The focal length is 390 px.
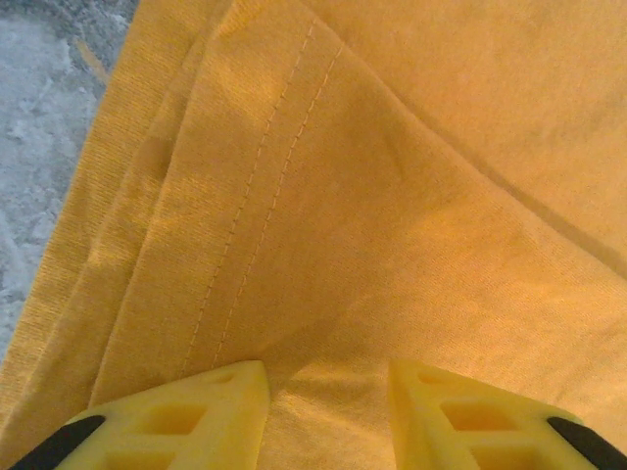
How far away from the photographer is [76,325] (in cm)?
7.5

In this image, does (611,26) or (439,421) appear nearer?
(439,421)

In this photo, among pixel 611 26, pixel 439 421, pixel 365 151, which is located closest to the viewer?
pixel 439 421

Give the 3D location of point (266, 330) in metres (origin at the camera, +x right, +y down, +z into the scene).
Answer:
(-0.012, 0.022, 0.088)

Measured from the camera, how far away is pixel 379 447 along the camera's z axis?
0.11 m

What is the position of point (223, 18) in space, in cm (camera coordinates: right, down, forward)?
(-1.9, -4.4, 7.6)

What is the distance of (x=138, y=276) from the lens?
0.253ft

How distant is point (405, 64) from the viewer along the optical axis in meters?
0.09

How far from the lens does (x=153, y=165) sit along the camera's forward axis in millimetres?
76

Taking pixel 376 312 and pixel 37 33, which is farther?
pixel 376 312

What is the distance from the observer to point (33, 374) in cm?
7.5

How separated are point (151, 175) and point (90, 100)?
0.057 ft

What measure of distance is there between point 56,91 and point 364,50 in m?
0.06

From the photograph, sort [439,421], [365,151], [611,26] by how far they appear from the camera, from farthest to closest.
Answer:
[611,26] → [365,151] → [439,421]

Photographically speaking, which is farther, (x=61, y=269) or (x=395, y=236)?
(x=395, y=236)

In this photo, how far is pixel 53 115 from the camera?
70mm

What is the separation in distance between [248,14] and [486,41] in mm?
62

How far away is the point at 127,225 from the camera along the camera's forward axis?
7.6 centimetres

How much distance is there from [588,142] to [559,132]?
0.042 ft

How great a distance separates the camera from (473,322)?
113mm

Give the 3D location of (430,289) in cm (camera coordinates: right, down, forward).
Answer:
(3.1, 1.5, 10.4)

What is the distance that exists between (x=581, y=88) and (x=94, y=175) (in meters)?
0.13
